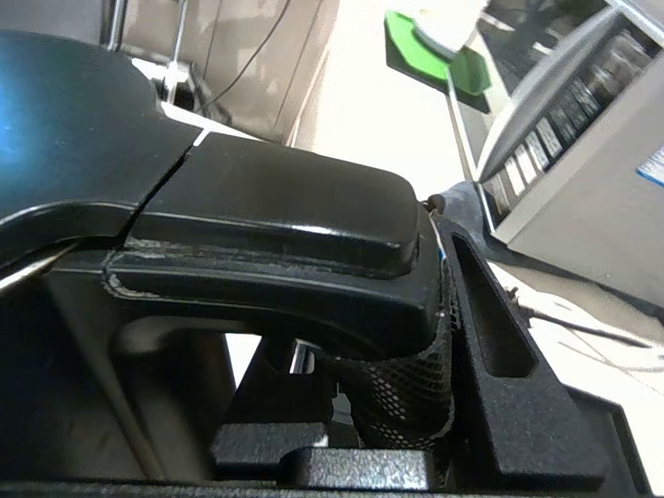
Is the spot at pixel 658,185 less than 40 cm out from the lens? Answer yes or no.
no
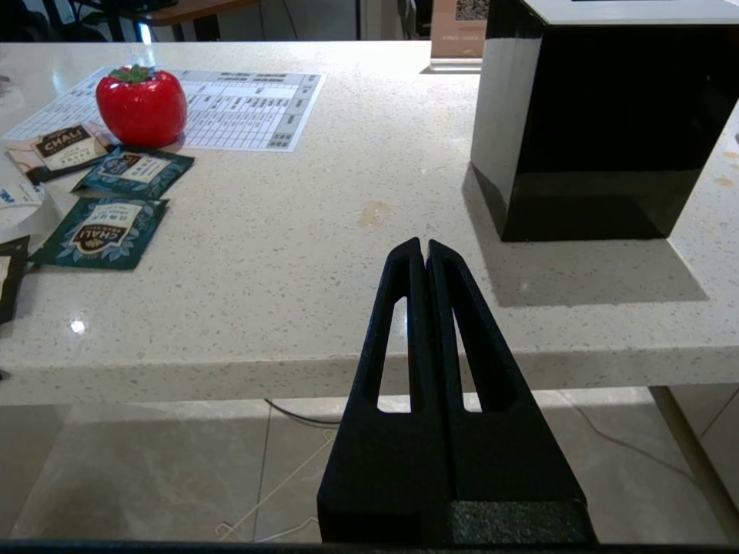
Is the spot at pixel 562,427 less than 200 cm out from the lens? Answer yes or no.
yes
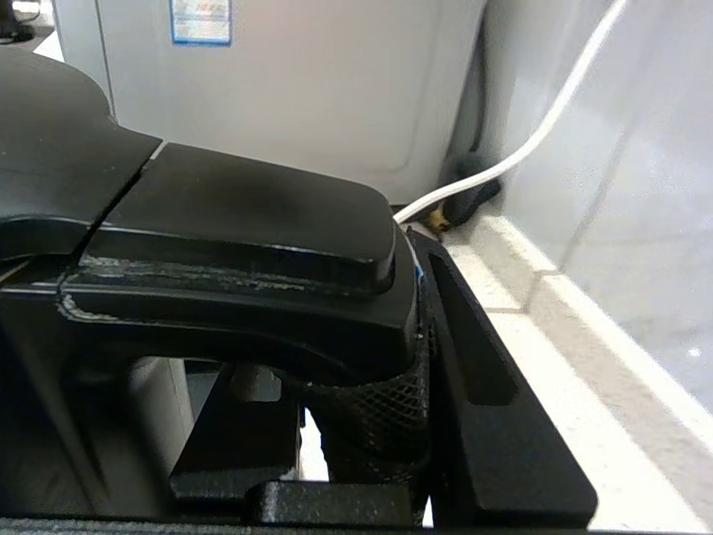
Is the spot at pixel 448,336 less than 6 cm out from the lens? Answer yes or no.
no
